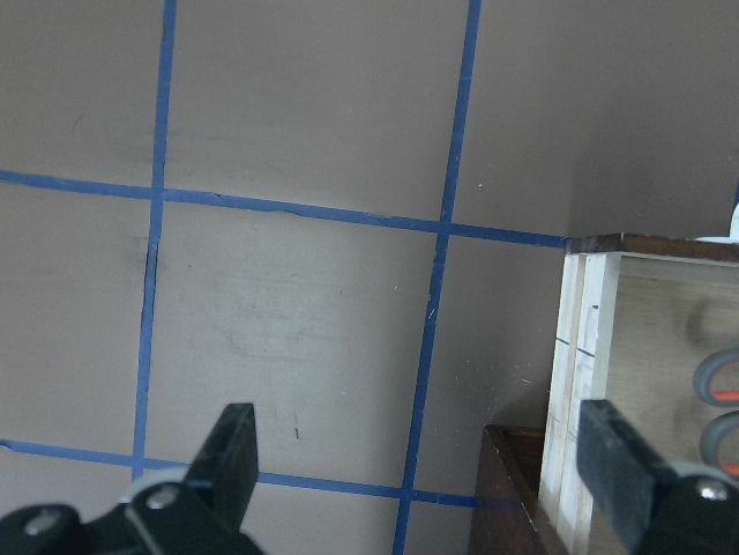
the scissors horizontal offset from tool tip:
189 millimeters right.
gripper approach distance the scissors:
170 millimeters.
